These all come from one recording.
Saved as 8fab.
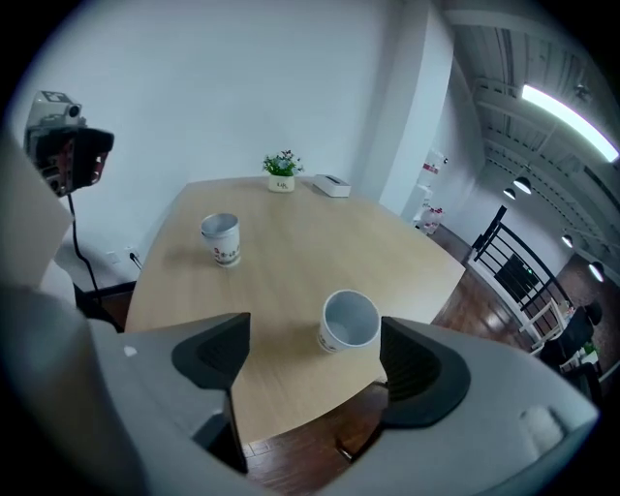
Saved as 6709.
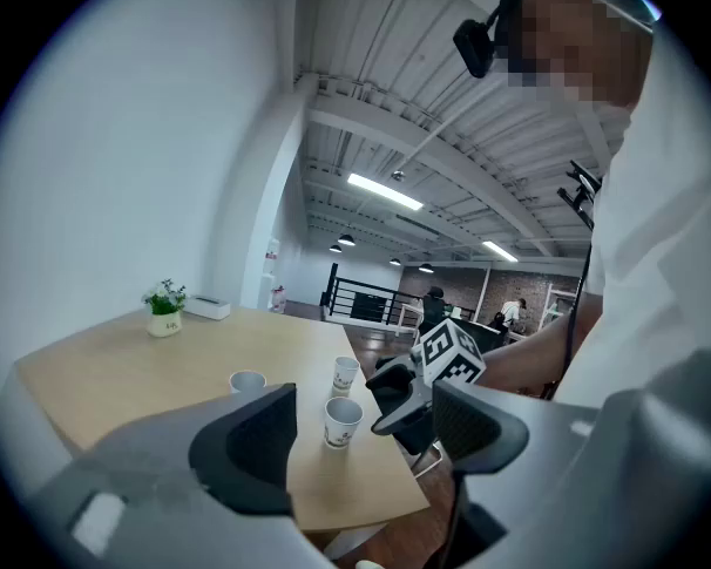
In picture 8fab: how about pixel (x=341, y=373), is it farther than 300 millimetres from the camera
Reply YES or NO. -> NO
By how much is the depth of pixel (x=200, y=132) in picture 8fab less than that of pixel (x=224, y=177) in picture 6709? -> 461 millimetres
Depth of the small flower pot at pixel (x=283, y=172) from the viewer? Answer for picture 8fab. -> approximately 584 millimetres
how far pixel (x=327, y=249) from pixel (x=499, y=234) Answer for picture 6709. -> approximately 3791 millimetres
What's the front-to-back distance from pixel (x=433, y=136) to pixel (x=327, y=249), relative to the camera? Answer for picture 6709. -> approximately 3181 millimetres
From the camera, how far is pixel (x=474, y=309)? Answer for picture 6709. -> approximately 3519 millimetres
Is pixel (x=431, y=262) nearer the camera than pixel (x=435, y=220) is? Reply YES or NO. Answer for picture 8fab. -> YES
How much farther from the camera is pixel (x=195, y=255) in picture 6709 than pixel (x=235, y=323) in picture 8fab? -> 824 millimetres
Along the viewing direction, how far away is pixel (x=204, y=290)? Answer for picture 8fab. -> approximately 241 millimetres
